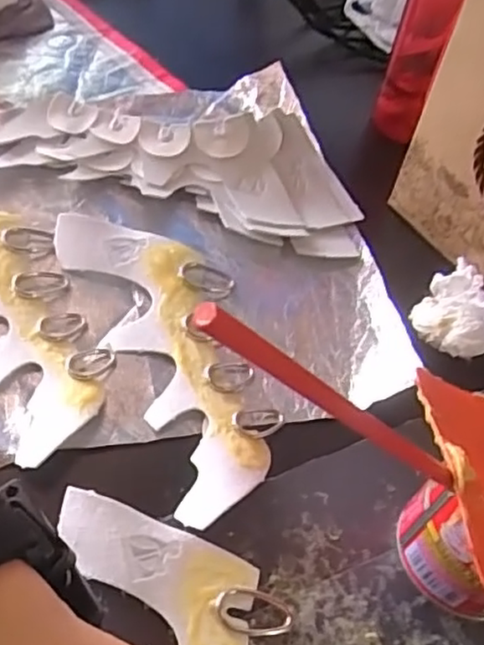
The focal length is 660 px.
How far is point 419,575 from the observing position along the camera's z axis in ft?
0.957

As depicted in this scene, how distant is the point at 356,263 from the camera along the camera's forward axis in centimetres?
42.7

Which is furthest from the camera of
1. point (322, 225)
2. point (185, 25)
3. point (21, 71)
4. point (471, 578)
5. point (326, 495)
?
point (185, 25)

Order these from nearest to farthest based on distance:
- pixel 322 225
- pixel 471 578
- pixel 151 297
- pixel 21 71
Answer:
pixel 471 578 → pixel 151 297 → pixel 322 225 → pixel 21 71

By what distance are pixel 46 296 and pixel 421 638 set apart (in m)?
0.268

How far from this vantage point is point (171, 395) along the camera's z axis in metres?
0.344

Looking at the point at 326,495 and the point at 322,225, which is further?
the point at 322,225

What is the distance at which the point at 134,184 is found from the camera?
0.448 m

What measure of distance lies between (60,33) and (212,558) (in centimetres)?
47.2

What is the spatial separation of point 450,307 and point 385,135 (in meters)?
0.200

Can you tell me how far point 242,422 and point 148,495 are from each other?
0.062m

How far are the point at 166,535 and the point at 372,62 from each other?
1.475ft

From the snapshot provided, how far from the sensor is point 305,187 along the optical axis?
0.471 m

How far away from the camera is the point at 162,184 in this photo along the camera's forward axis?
1.462ft

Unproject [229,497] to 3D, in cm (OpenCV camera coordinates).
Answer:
(-0.6, 8.2, 30.3)

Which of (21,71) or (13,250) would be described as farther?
(21,71)

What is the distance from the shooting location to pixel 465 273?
1.340ft

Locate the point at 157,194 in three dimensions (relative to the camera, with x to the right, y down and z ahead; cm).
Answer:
(-5.8, -8.2, 44.4)

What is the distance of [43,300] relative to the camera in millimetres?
383

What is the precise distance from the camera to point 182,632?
0.264m

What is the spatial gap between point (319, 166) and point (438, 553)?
0.928ft

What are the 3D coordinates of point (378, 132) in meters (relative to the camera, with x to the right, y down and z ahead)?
(0.098, -0.139, 0.540)

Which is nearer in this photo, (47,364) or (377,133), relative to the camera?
(47,364)
